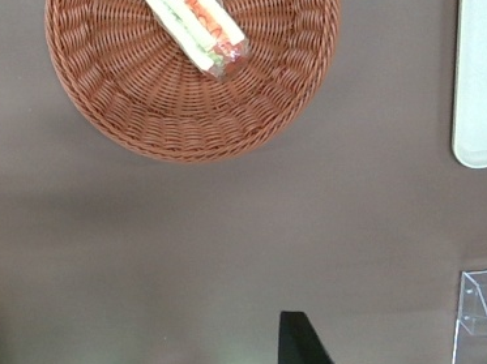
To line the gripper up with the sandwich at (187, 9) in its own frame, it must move 134 millimeters up.
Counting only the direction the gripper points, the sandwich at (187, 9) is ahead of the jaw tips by 323 millimeters.
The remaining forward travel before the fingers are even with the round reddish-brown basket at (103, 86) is 408 millimeters.
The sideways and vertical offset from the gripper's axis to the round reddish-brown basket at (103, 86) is 60 millimeters left and 63 millimeters up.
